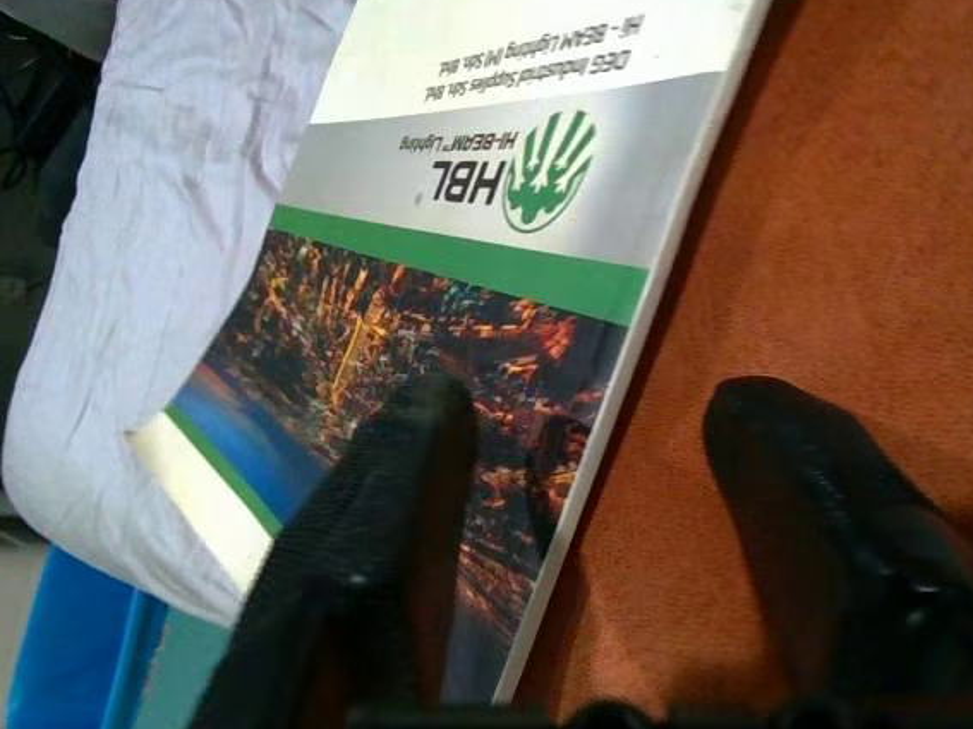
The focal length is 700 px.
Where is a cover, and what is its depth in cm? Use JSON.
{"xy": [477, 222], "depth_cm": 15.5}
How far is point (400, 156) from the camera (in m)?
0.19
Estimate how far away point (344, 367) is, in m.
0.18
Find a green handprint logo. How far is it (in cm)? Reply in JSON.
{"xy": [543, 184], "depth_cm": 14.0}
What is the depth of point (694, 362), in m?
0.12
